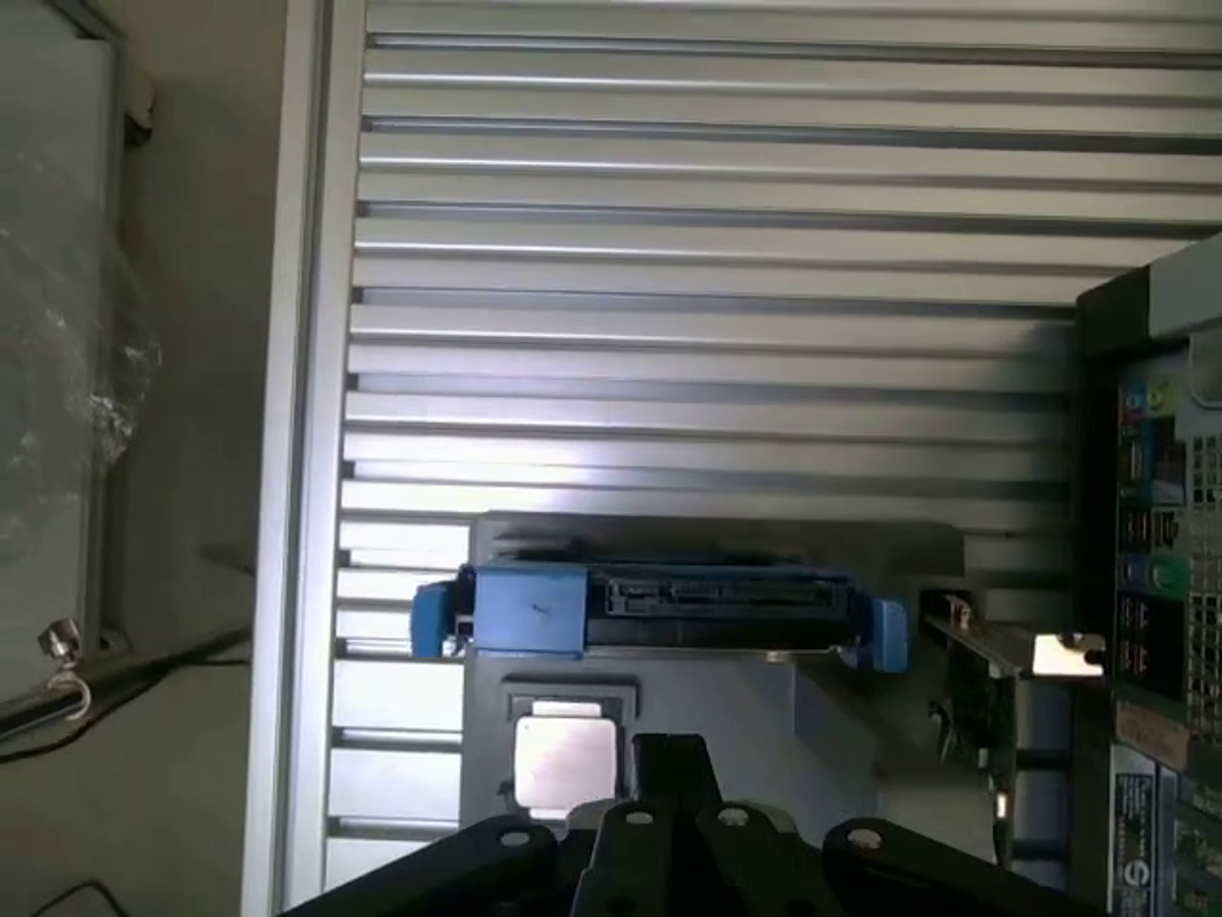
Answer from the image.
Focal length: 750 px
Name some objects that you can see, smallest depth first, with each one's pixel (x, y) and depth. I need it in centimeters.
- blue hard drive caddy: [539, 608]; 17.4 cm
- black desktop computer: [1148, 392]; 29.2 cm
- clear plastic bag: [81, 358]; 105.6 cm

